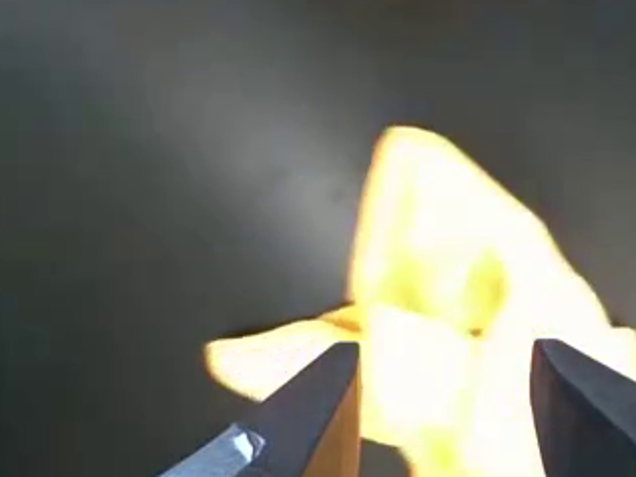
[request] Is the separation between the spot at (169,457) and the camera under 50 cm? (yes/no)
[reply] Yes.
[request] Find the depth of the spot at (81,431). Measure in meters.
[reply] 0.413 m.
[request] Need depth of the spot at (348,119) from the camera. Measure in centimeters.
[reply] 34.9 cm.
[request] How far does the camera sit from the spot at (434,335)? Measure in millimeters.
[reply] 306 mm.
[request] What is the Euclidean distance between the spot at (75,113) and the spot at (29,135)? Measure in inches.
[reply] 1.2 in.
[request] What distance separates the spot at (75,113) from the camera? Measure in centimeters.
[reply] 38.6 cm.
